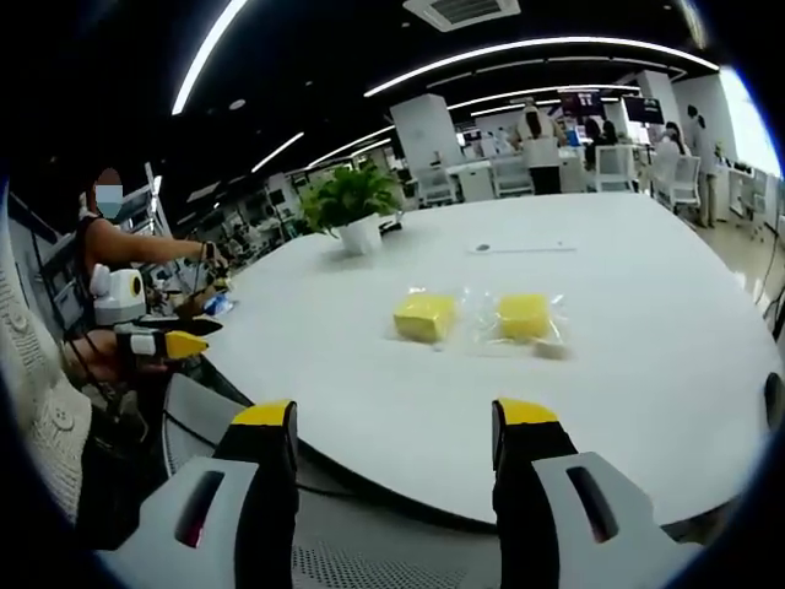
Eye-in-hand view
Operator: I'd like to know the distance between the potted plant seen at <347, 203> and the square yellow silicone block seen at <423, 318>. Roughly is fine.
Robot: 0.54 metres
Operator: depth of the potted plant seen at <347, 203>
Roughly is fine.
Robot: 0.79 metres
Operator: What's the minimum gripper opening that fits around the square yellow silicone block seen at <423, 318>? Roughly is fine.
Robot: 0.10 metres
